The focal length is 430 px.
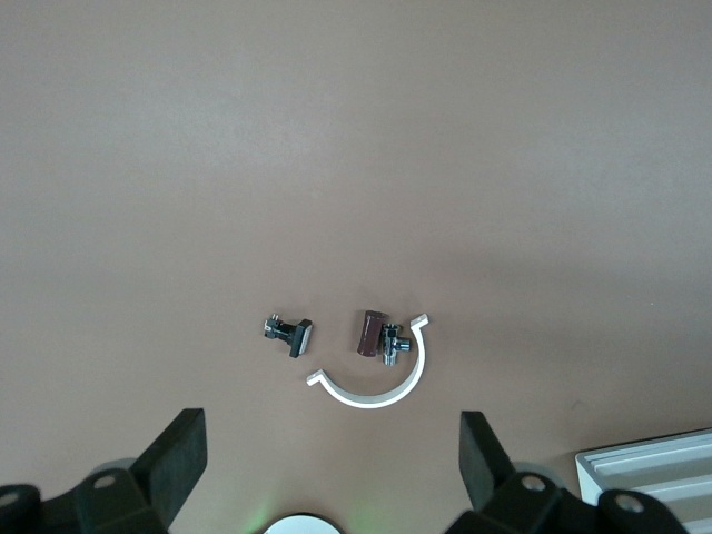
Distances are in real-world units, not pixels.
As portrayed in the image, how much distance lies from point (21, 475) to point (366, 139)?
759 millimetres

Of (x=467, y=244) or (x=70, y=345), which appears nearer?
(x=467, y=244)

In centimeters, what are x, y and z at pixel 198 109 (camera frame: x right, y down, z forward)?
(-21.7, -21.9, 57.9)

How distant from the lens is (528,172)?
0.584 metres

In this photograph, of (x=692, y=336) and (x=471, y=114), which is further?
(x=692, y=336)

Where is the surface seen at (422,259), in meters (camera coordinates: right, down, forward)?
(0.088, -0.017, 0.610)

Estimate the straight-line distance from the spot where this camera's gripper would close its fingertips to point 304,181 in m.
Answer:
0.473

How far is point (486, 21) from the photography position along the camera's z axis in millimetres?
549

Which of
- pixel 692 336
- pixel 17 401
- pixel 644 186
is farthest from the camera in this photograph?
pixel 17 401

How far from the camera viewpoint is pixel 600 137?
0.573 meters

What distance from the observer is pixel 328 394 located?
2.139 feet

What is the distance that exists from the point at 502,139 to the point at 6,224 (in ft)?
2.327

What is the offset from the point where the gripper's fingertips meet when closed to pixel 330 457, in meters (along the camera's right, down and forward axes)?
(-0.034, 0.229, 0.508)

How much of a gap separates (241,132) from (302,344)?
30.2 cm

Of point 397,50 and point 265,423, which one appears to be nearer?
point 397,50

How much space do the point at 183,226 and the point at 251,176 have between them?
0.123 metres

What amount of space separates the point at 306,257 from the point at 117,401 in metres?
0.376

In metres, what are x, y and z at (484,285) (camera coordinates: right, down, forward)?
(0.178, 0.019, 0.615)

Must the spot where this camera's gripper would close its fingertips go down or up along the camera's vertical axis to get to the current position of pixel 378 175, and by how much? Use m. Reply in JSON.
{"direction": "up", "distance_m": 0.194}

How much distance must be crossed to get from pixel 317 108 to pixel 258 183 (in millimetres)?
129

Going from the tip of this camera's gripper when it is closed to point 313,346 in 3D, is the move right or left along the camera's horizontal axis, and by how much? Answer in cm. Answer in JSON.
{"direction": "left", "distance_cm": 5.8}

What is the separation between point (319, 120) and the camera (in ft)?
1.896

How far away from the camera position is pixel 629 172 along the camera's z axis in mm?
581

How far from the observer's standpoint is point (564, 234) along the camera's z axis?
0.599 meters

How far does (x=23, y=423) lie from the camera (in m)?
0.674

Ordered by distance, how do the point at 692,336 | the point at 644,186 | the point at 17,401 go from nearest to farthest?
the point at 644,186
the point at 692,336
the point at 17,401

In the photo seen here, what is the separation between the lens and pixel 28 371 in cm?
65.7
